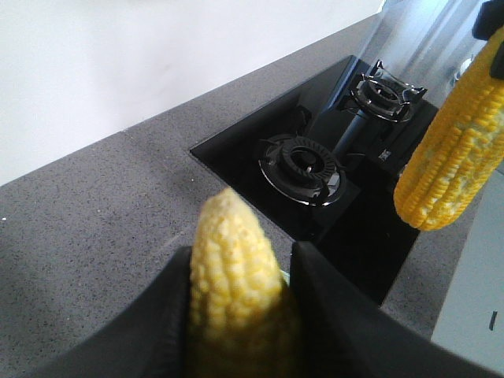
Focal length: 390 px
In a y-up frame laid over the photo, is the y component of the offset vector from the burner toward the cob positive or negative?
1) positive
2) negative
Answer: 2
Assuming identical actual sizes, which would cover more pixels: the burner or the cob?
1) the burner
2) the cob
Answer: 2
